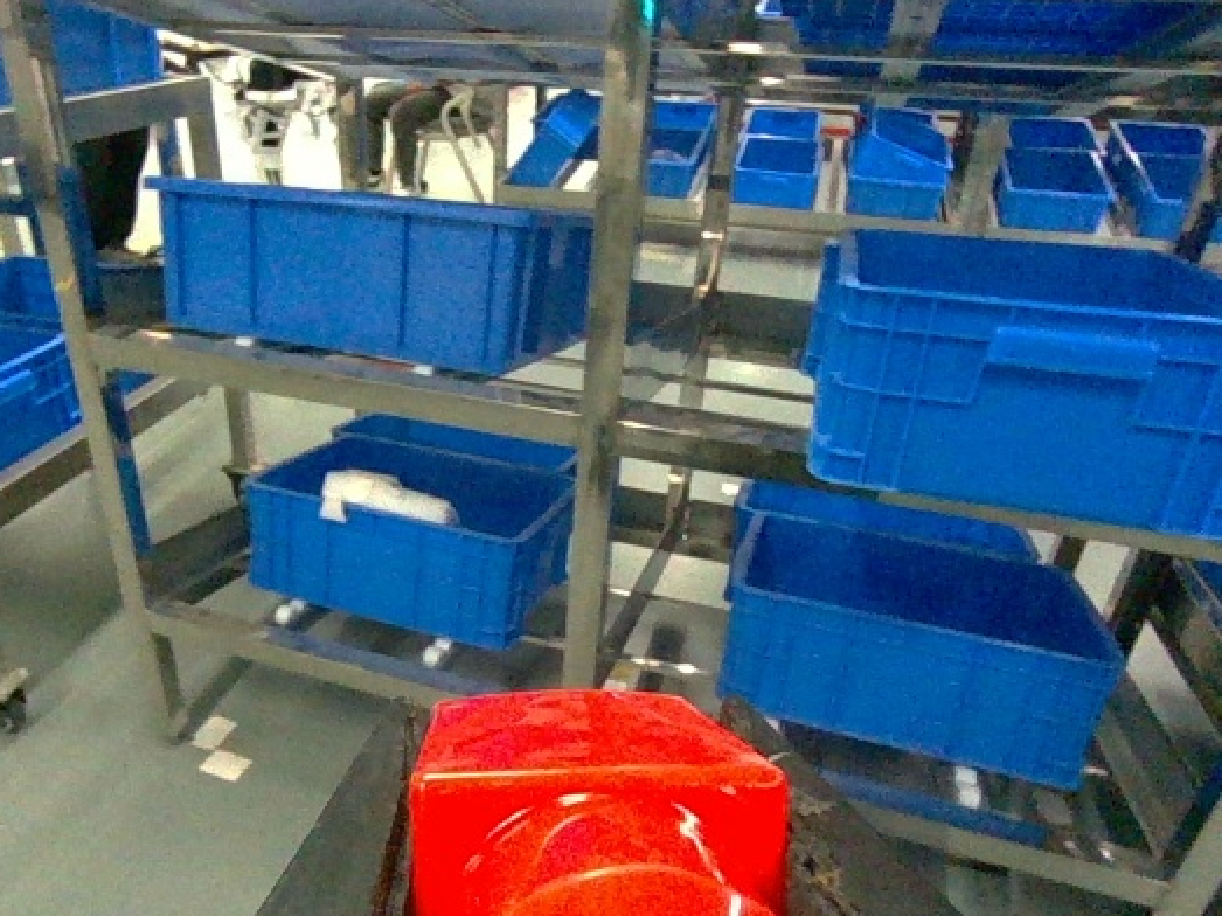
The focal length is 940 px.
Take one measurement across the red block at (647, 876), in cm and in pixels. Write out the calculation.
True span ≈ 3.2 cm
Opposite edges: (414, 876), (783, 876)
Span in pixels = 783 - 414 = 369 px
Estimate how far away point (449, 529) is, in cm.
124.3
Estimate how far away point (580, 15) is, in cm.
91.2
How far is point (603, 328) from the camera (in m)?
0.893
